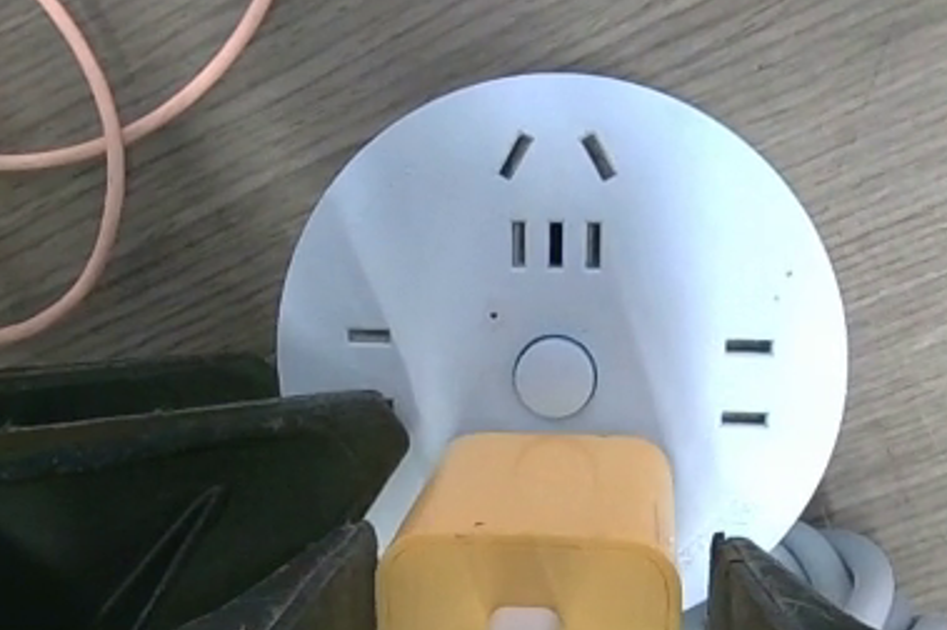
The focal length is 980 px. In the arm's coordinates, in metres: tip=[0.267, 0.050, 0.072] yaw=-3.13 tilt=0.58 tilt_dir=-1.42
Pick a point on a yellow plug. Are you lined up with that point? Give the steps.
Yellow plug: pixel (530, 571)
Where the gripper would land: (540, 561)
Offset right in the picture ≈ 0.000 m
Offset up in the picture ≈ 0.006 m
Picture right, in the arm's axes = (cos(yaw), sin(yaw)) = (cos(-3.13), sin(-3.13)) = (-1.000, -0.012)
Picture up, in the arm's axes = (-sin(yaw), cos(yaw)) = (0.012, -1.000)
Move = offset right * picture right + offset up * picture up = 0.000 * (-1.000, -0.012) + 0.006 * (0.012, -1.000) = (0.000, -0.006) m
New position = tip + move = (0.267, 0.050) + (0.000, -0.006) = (0.267, 0.044) m
Length of the move = sqrt(0.000^2 + (-0.006)^2) = 0.006 m
Lined up (within 0.02 m)? 0.006 < 0.02, so yes
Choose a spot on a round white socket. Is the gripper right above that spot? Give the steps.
Round white socket: pixel (560, 323)
Where the gripper would land: (540, 561)
Offset right in the picture ≈ 0.000 m
Offset up in the picture ≈ 0.032 m
Picture right, in the arm's axes = (cos(yaw), sin(yaw)) = (cos(-3.13), sin(-3.13)) = (-1.000, -0.012)
Picture up, in the arm's axes = (-sin(yaw), cos(yaw)) = (0.012, -1.000)
Move = offset right * picture right + offset up * picture up = 0.000 * (-1.000, -0.012) + 0.032 * (0.012, -1.000) = (0.000, -0.032) m
New position = tip + move = (0.267, 0.050) + (0.000, -0.032) = (0.267, 0.018) m
Length of the move = sqrt(0.000^2 + (-0.032)^2) = 0.032 m
Lined up (within 0.02 m)? 0.032 >= 0.02, so no
